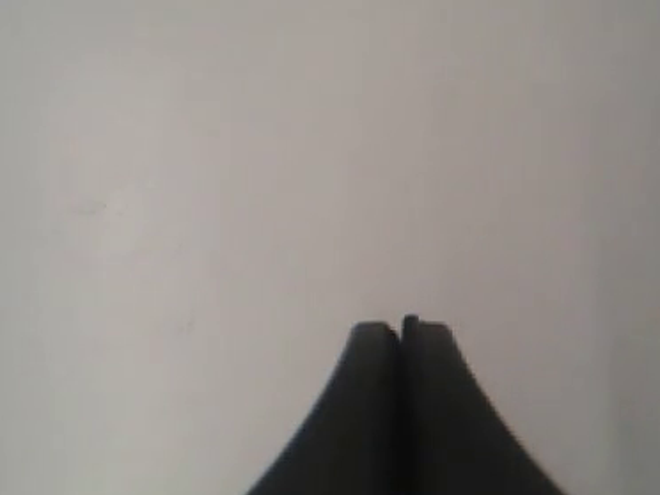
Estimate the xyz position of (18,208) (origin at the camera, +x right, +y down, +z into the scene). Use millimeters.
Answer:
(-109, -14, 317)

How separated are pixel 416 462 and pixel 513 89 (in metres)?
0.237

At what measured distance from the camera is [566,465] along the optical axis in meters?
0.292

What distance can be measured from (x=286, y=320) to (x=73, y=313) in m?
0.073

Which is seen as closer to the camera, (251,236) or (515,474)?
(515,474)

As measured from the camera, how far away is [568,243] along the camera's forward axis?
299mm

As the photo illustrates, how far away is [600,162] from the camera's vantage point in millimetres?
300

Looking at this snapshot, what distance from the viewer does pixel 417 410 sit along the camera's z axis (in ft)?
0.306

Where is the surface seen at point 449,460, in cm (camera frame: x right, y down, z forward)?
(1.1, 2.0, 8.4)

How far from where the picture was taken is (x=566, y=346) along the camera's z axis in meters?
0.295

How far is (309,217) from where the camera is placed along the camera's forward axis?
12.11 inches

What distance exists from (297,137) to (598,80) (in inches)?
4.33

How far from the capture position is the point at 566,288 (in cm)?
29.7

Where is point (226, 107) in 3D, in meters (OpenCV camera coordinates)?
(-0.037, -0.051, 0.314)

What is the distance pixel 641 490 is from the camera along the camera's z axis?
0.289 m

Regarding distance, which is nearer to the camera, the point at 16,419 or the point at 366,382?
the point at 366,382

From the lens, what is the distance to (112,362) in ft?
1.013

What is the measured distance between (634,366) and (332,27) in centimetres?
15.8

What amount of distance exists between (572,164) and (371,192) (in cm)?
7.1

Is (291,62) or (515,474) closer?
(515,474)
